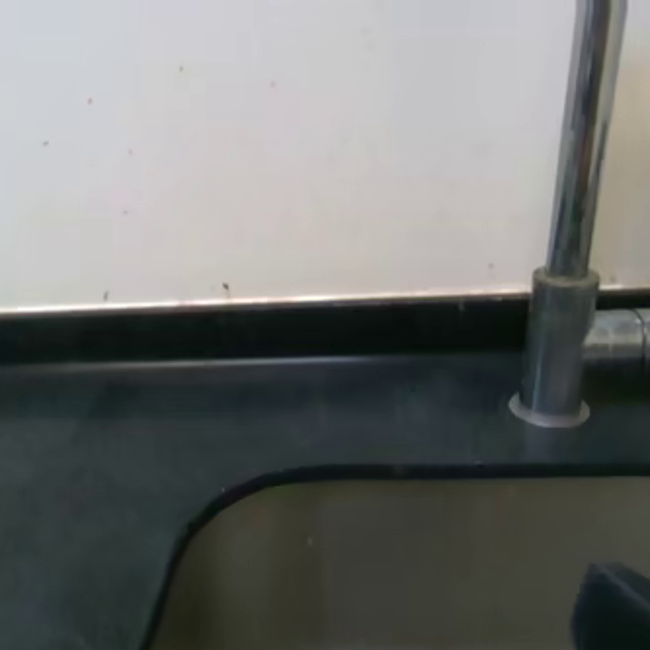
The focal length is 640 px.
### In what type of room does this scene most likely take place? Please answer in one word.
Kitchen

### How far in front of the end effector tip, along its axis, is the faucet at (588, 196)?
Approximately 12.3 inches

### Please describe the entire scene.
A metallic faucet with a tall, slender pipe stands on a dark countertop, behind the rounded edge of a sink basin. Behind the counter is a pale wall marked with several small dark specks. A dark object is partly visible in the lower right corner.

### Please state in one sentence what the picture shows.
The picture shows a metallic faucet mounted on a dark counter beside a sink basin, with a pale, speckled wall behind it.

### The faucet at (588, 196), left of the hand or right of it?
Right

